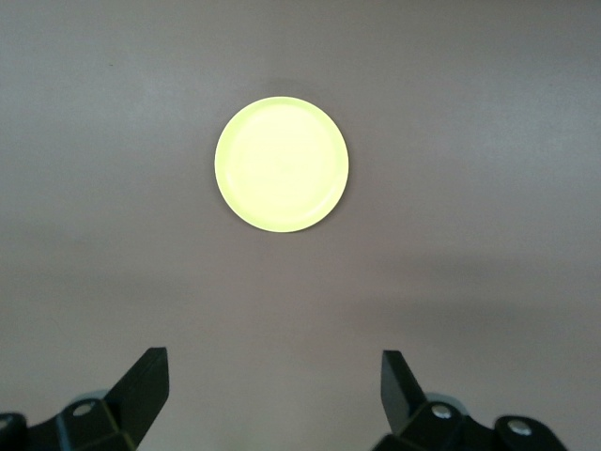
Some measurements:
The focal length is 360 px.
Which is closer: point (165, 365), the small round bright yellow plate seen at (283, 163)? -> Point (165, 365).
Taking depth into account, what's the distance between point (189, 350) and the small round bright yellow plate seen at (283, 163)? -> 328 mm.
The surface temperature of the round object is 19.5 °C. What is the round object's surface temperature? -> The round object's surface temperature is 19.5 °C.
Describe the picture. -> A bright yellow-green round object, like a plate or lid, sits on a plain grey surface, with two black gripper fingers at the bottom edge.
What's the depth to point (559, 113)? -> 498 mm.
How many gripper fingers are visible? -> Two gripper fingers.
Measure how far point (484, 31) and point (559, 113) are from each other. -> 154 mm.
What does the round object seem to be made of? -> It seems to be made of plastic.
